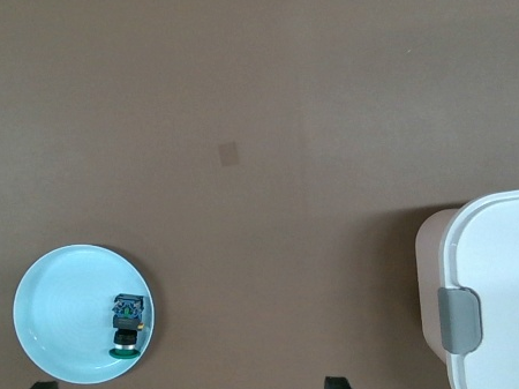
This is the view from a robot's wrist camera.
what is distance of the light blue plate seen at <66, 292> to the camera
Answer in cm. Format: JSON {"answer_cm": 59.4}
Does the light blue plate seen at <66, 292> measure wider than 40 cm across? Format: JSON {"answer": false}
